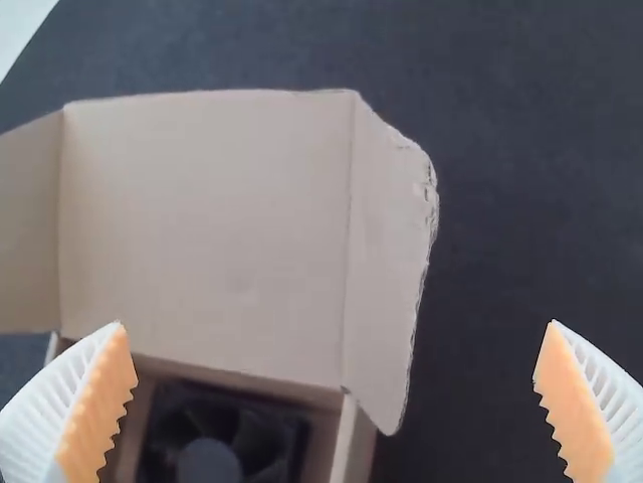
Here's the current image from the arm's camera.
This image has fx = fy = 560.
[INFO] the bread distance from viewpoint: No bread visible
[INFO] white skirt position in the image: Not in view
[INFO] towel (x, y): No towel visible
[INFO] 3D distance between pixel (222, 174) and the lid seen at (232, 231): 2.6cm
